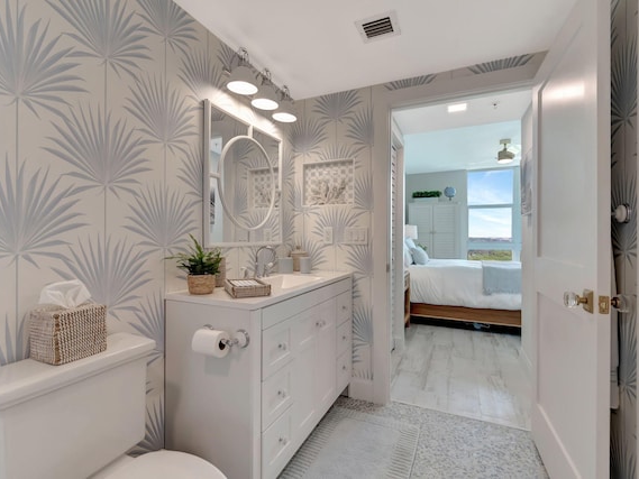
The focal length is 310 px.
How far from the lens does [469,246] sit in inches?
259

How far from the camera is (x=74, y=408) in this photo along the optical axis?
0.87 m

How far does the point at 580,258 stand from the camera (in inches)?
45.8

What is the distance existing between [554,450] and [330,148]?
215 centimetres

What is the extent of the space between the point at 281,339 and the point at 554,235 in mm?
1333

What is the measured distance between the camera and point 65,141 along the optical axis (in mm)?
1033

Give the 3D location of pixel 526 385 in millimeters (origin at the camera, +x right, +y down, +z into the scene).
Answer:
(1614, 1144, 2468)

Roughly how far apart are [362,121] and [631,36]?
1.43 m

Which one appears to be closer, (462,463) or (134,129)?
(134,129)

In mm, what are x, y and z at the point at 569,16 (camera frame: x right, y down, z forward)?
(1009, -903, 1277)

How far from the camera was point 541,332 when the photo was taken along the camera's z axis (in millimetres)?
1635

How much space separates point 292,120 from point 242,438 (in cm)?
194

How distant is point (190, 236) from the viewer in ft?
5.05

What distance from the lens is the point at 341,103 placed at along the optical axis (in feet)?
7.68

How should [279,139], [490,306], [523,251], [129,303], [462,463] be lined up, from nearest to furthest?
[129,303] → [462,463] → [279,139] → [523,251] → [490,306]

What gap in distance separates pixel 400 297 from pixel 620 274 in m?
2.16

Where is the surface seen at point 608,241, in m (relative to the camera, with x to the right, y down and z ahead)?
(0.92, 0.01, 1.01)

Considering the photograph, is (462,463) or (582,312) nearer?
(582,312)

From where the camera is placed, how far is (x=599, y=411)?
1.02 metres

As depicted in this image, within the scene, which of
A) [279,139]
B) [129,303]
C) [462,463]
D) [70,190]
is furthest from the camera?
[279,139]

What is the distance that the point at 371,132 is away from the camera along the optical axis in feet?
7.37

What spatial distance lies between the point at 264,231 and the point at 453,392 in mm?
1850

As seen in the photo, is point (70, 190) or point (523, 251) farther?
point (523, 251)
